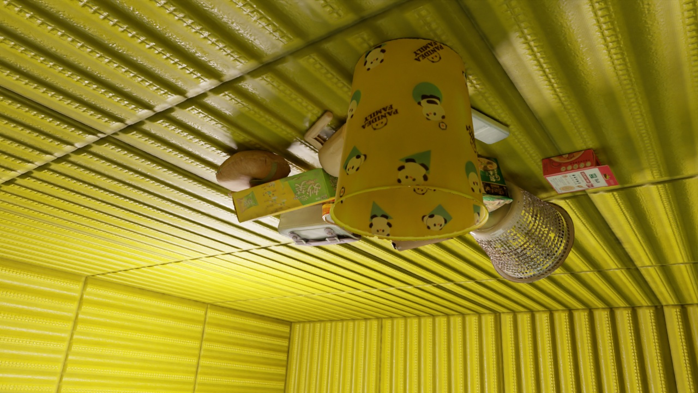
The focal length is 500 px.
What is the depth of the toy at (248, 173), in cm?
115.4
